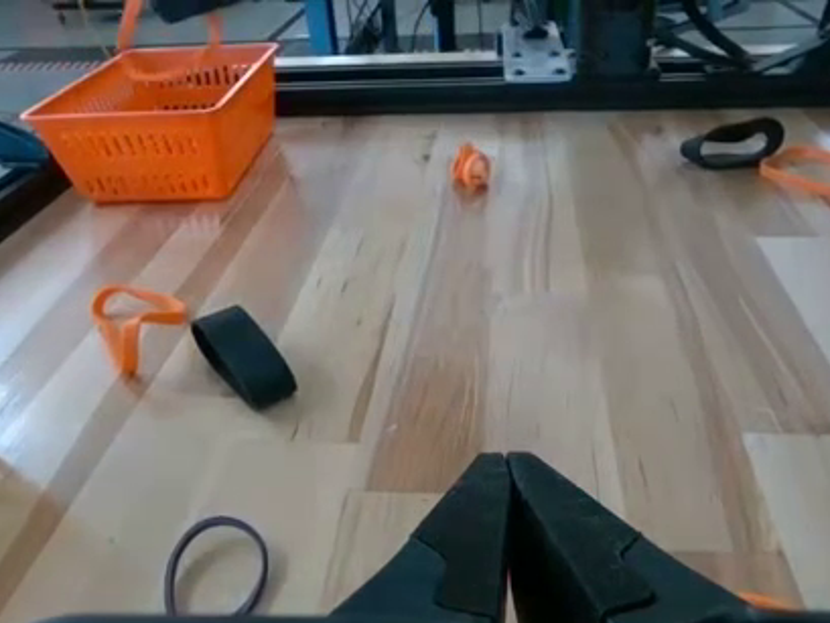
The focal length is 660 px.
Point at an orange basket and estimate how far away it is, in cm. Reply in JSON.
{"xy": [155, 130], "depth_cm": 35.7}
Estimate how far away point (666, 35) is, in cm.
48.1
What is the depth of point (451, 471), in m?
0.218
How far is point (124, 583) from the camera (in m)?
0.189
